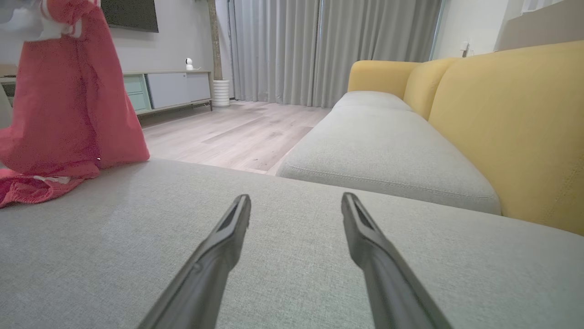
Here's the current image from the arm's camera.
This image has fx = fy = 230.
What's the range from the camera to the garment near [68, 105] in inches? 13.5 inches
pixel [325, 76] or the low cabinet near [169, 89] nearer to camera The low cabinet near [169, 89]
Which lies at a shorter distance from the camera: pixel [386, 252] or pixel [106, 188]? Pixel [386, 252]
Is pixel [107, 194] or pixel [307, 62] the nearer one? Pixel [107, 194]
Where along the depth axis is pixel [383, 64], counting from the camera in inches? 95.5 inches
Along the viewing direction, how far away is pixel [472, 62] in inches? 36.2 inches
